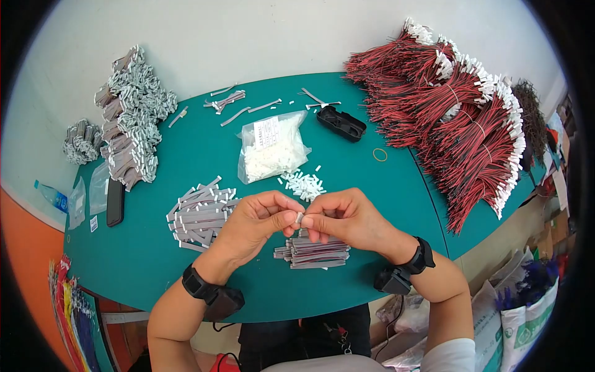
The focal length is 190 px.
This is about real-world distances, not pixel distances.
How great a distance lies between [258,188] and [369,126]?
0.941 ft

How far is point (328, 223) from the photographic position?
215 millimetres

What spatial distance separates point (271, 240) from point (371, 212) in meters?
0.168

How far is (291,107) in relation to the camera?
447mm

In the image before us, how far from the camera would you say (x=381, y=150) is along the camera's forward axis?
374 mm

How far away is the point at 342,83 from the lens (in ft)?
1.590

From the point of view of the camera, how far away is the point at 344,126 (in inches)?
15.13

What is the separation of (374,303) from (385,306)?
3.69 inches

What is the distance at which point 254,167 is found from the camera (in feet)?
1.121

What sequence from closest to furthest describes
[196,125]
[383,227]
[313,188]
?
[383,227]
[313,188]
[196,125]

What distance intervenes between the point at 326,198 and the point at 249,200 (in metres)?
0.097

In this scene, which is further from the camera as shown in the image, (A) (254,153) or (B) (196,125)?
(B) (196,125)

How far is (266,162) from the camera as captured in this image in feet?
1.101

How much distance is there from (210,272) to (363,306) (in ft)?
1.390

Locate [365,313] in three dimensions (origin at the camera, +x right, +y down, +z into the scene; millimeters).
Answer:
(204, 362, 396)

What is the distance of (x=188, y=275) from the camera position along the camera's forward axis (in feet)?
0.679

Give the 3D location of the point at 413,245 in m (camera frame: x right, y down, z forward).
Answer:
(0.163, 0.086, 0.204)

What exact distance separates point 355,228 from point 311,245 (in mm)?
94

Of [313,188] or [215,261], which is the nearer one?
[215,261]

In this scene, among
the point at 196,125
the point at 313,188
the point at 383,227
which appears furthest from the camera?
the point at 196,125

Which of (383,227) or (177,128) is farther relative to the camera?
(177,128)

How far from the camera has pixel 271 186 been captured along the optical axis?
35.1 centimetres

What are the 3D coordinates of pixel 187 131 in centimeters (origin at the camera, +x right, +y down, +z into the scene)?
(-27.1, -12.8, 43.4)
